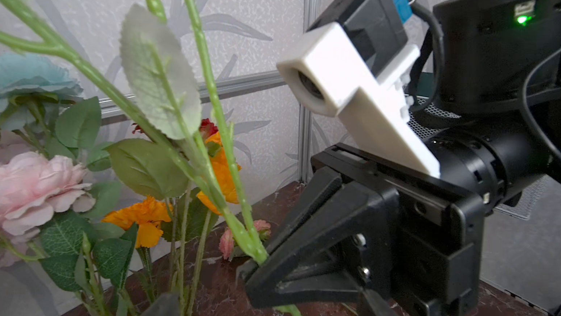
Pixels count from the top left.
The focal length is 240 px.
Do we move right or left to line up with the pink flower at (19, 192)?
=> left
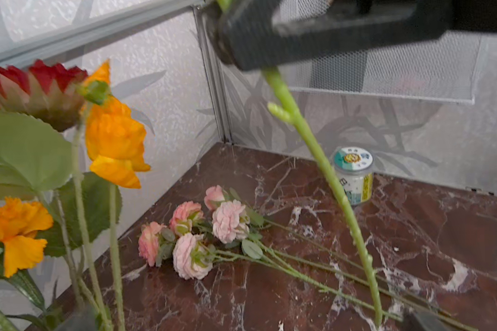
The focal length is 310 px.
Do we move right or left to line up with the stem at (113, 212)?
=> left
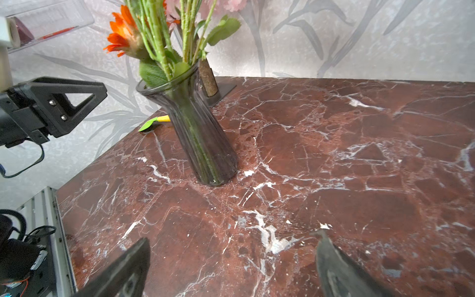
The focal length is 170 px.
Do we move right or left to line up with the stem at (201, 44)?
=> left
